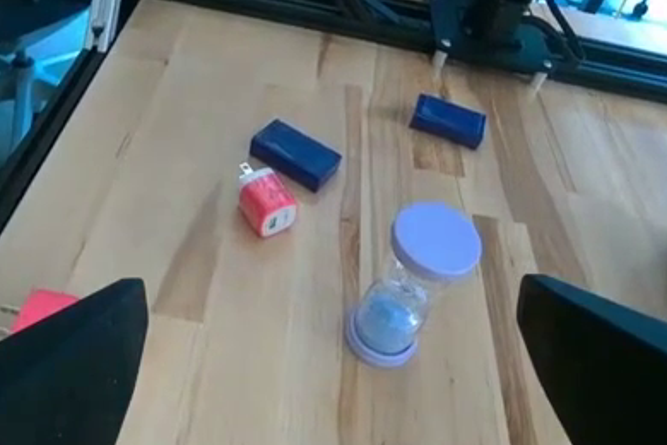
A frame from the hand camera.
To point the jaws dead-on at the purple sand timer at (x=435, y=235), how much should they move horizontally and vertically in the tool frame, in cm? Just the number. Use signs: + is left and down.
-5.9, 5.5

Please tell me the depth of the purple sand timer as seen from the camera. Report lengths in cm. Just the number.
27.0

